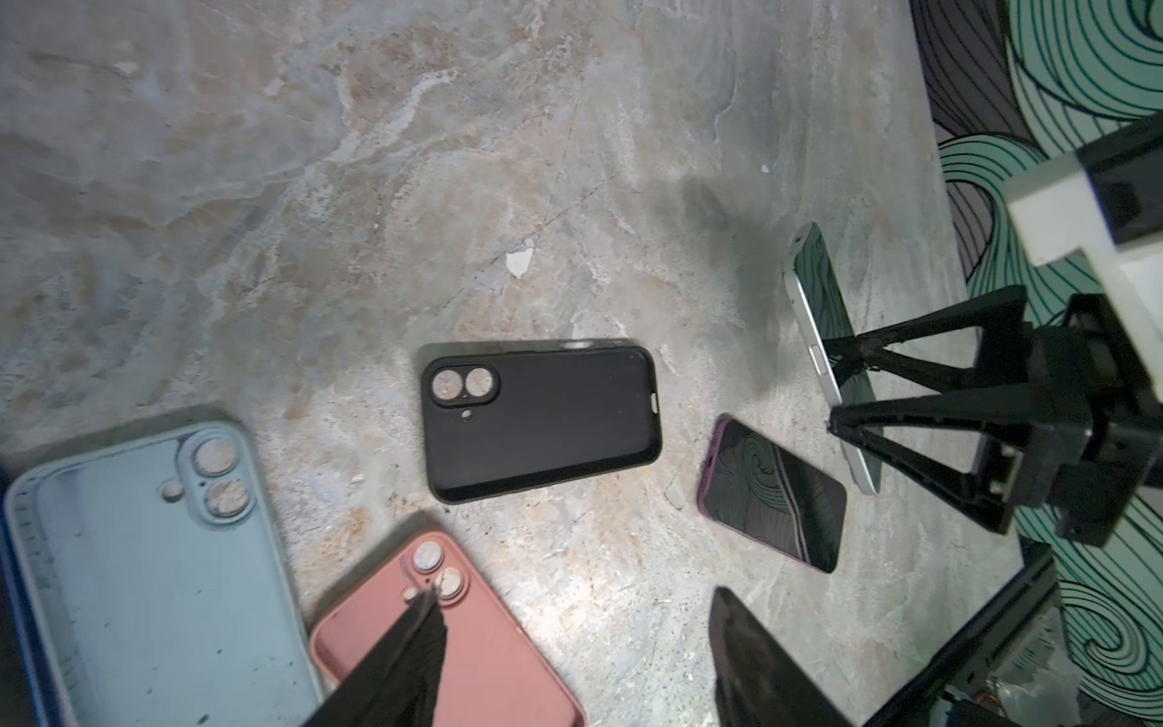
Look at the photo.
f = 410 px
Length of the empty black phone case seen at (540, 422) (longest side)? 152mm
How far from the camera would you say the purple-edged phone seen at (773, 498) is? 314mm
closer to camera: the pink case seen at (492, 655) or the light blue case seen at (159, 580)? the light blue case
